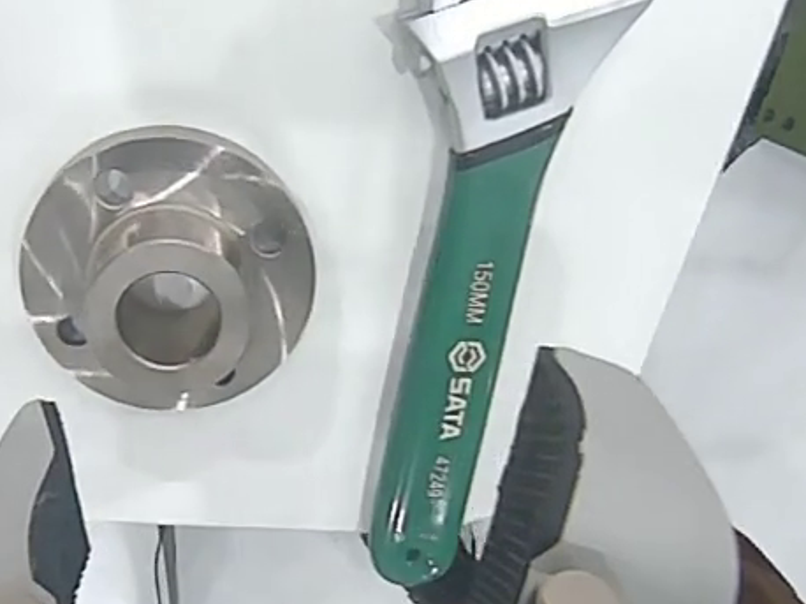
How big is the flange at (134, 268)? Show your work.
Actual span ≈ 5.5 cm
Opposite edges: (20, 268), (314, 268)
Span in the image = 314 - 20 = 294 px
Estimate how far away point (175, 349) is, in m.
0.156
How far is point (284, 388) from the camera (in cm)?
18.4
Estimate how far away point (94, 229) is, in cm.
15.1
